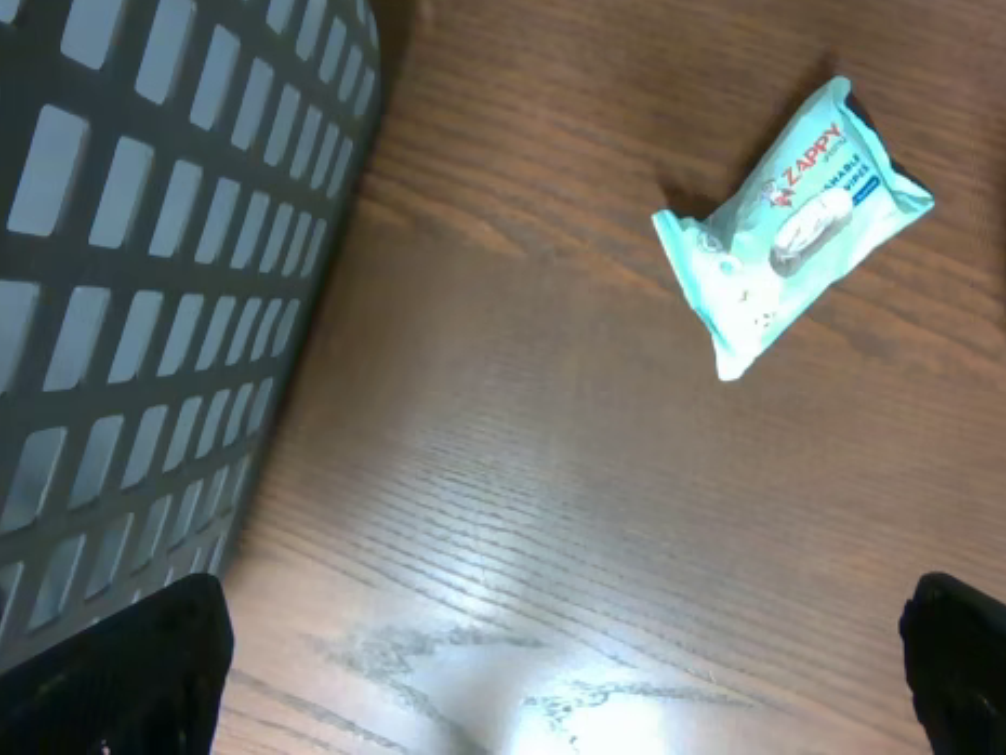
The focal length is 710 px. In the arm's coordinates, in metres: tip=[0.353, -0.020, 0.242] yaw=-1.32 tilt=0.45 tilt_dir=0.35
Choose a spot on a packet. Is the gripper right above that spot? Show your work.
Packet: at (829, 200)
Where the gripper would land: (583, 432)
Gap right in the picture ~ 0.104 m
Gap up in the picture ~ 0.104 m
Picture right, in the arm's axes = (cos(yaw), sin(yaw)) = (cos(-1.32), sin(-1.32)) = (0.248, -0.969)
Picture up, in the arm's axes = (-sin(yaw), cos(yaw)) = (0.969, 0.248)
Move = gap right * picture right + gap up * picture up = 0.104 * (0.248, -0.969) + 0.104 * (0.969, 0.248) = (0.127, -0.075) m
Goal = tip + move = (0.353, -0.020) + (0.127, -0.075) = (0.480, -0.095) m
Distance to move = sqrt(0.127**2 + (-0.075)**2) = 0.147 m
Lined up (within 0.02 m)? 0.147 >= 0.02, so no
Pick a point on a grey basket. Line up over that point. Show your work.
Grey basket: at (117, 120)
Where the gripper would land: (583, 432)
Gap right in the picture ~ -0.103 m
Gap up in the picture ~ 0.088 m
Picture right, in the arm's axes = (cos(yaw), sin(yaw)) = (cos(-1.32), sin(-1.32)) = (0.248, -0.969)
Picture up, in the arm's axes = (-sin(yaw), cos(yaw)) = (0.969, 0.248)
Move = gap right * picture right + gap up * picture up = -0.103 * (0.248, -0.969) + 0.088 * (0.969, 0.248) = (0.060, 0.122) m
Goal = tip + move = (0.353, -0.020) + (0.060, 0.122) = (0.413, 0.102) m
Distance to move = sqrt(0.060**2 + 0.122**2) = 0.136 m
Already lined up (within 0.02 m)? 0.136 >= 0.02, so no
